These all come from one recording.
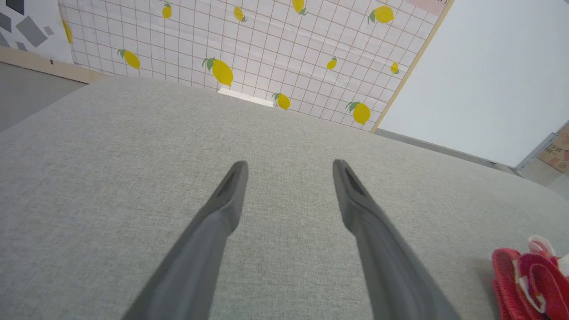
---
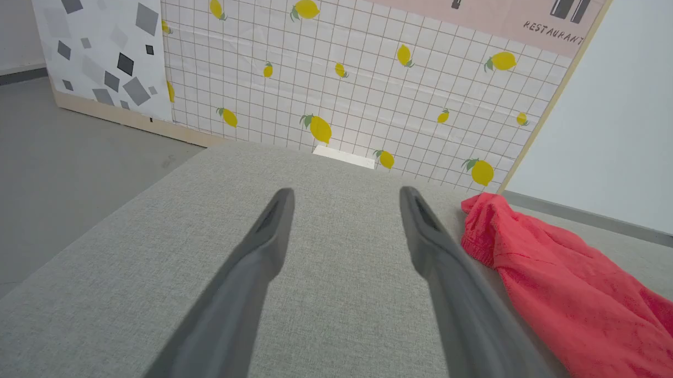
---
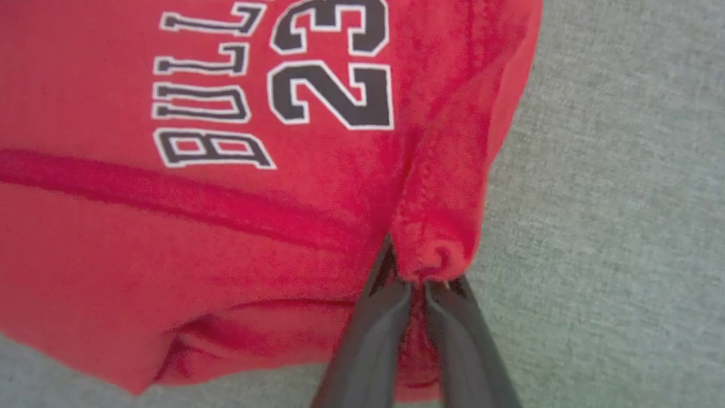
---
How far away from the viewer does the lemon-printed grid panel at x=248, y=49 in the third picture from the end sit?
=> The distance between the lens and the lemon-printed grid panel at x=248, y=49 in the third picture from the end is 0.736 m.
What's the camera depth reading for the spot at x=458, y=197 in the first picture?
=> From the lens, the spot at x=458, y=197 in the first picture is about 0.304 m away.
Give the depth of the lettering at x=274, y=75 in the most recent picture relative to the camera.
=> The estimated depth of the lettering at x=274, y=75 in the most recent picture from the camera is 0.112 m.
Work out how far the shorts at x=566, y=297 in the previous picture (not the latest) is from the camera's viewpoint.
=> The estimated depth of the shorts at x=566, y=297 in the previous picture (not the latest) from the camera is 0.240 m.
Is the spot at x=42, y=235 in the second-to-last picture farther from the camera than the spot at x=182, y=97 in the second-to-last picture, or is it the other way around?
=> Ranking the spot at x=42, y=235 in the second-to-last picture and the spot at x=182, y=97 in the second-to-last picture by depth, the farther comes out as the spot at x=182, y=97 in the second-to-last picture.
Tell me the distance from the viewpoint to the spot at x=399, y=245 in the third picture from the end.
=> The spot at x=399, y=245 in the third picture from the end sits 0.065 m from the camera.
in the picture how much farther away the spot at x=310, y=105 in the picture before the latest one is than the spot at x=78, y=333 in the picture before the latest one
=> How much farther the spot at x=310, y=105 in the picture before the latest one is than the spot at x=78, y=333 in the picture before the latest one from the camera: 0.683 m.
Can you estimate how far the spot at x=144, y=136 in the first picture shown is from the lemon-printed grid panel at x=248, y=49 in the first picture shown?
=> distance from the lemon-printed grid panel at x=248, y=49 in the first picture shown to the spot at x=144, y=136 in the first picture shown is roughly 0.601 m
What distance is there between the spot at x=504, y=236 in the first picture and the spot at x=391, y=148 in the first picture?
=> The direct distance between the spot at x=504, y=236 in the first picture and the spot at x=391, y=148 in the first picture works out to 0.187 m.
